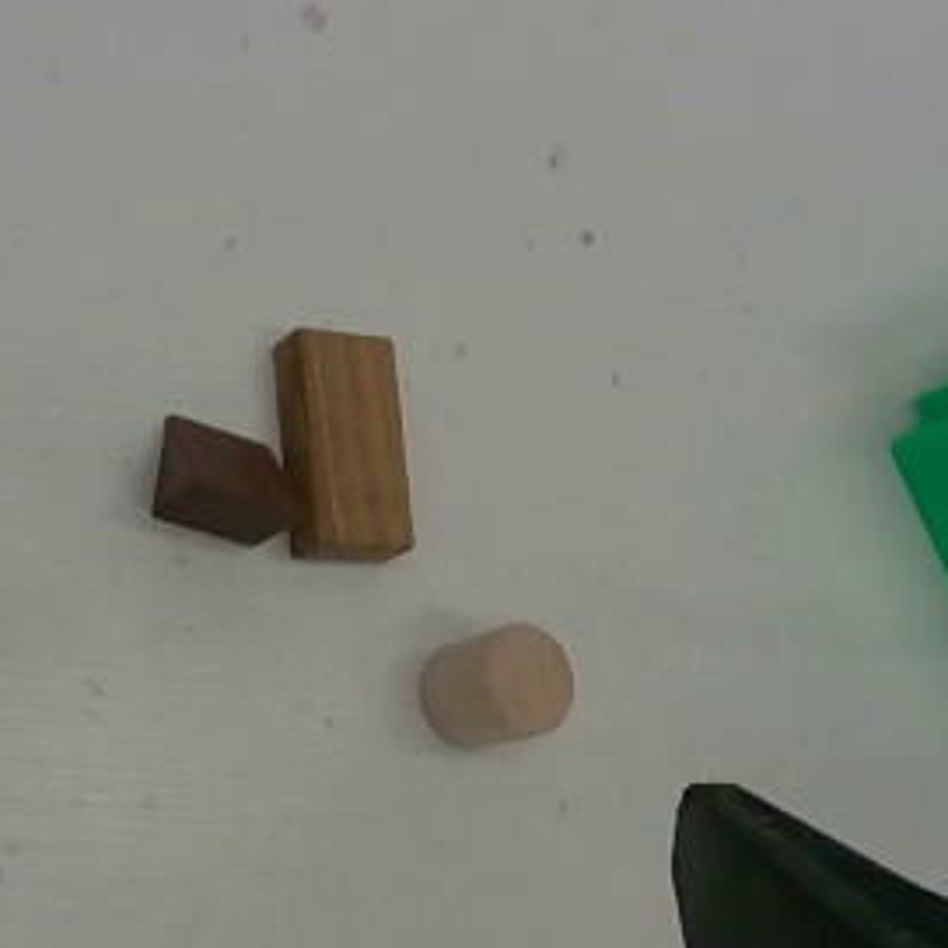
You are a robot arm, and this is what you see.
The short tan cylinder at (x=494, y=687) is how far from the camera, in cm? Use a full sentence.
The depth of the short tan cylinder at (x=494, y=687) is 34.6 cm.
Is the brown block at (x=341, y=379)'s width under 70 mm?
yes
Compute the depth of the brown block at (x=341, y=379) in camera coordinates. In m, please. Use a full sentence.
The depth of the brown block at (x=341, y=379) is 0.358 m.
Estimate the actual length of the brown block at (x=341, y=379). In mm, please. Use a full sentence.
Measured end to end, the brown block at (x=341, y=379) is approximately 60 mm.
